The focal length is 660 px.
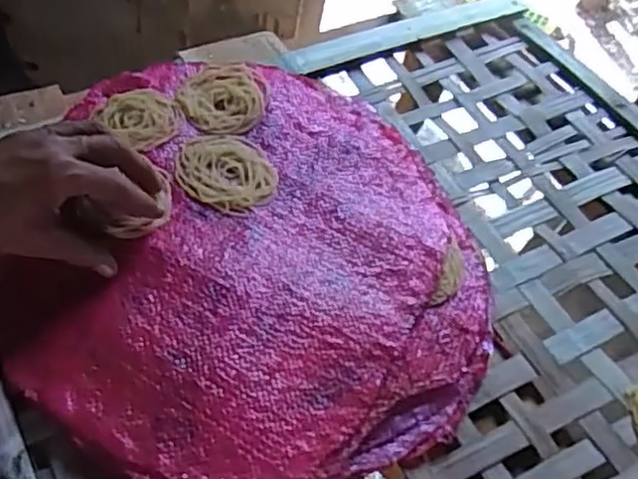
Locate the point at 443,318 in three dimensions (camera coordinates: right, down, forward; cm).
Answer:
(8.5, 5.6, 48.0)

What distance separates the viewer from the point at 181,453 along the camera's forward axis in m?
0.39

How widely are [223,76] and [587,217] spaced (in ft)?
1.06

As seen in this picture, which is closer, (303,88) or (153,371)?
(153,371)

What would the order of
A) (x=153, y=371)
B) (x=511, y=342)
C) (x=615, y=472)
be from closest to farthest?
1. (x=153, y=371)
2. (x=615, y=472)
3. (x=511, y=342)

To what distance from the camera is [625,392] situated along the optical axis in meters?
0.49

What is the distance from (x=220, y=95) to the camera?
534mm

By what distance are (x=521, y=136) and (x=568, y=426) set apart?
10.50 inches

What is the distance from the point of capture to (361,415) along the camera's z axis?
0.43m

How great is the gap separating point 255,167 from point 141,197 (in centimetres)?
11.2

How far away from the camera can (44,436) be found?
0.39 metres

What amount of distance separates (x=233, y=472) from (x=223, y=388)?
0.168 ft

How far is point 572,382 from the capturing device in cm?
49.3

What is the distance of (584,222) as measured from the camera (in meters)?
0.58

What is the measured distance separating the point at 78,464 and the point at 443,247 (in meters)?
0.30

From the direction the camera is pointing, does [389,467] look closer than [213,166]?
Yes

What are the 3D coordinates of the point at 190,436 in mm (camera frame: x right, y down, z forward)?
(-79, 120, 391)

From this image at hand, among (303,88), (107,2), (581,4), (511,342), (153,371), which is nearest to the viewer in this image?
(153,371)

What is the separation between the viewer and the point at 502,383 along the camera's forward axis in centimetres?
48.2

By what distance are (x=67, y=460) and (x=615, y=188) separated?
491mm

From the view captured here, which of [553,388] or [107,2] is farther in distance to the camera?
[107,2]

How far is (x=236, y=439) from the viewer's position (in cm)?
39.4

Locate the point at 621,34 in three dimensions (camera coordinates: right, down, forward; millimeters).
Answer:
(885, -610, 2154)
